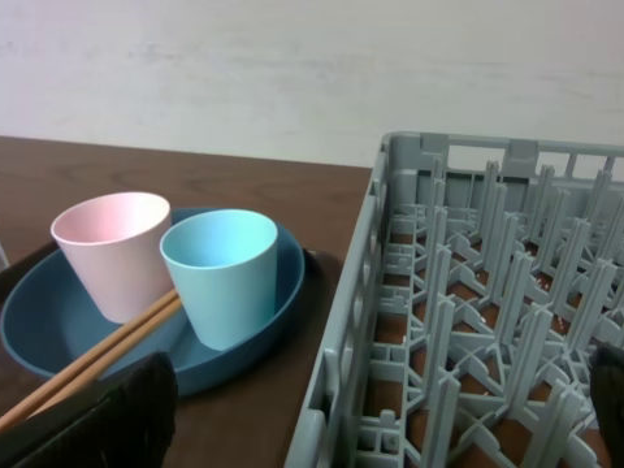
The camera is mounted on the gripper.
<question>Were the pink cup at (99, 225) and the light-blue cup at (220, 245) swapped, would the camera then see the light-blue cup at (220, 245) to the right or left of the pink cup at (99, 225)?</question>
<answer>Left</answer>
<question>In the camera view, does sliding the pink cup at (99, 225) away from the light-blue cup at (220, 245) mean moving it right or left?</question>
<answer>Left</answer>
<question>In a vertically flipped version of this photo, is the dark-blue plate at (53, 324) on the right or left?</question>
<answer>Left</answer>
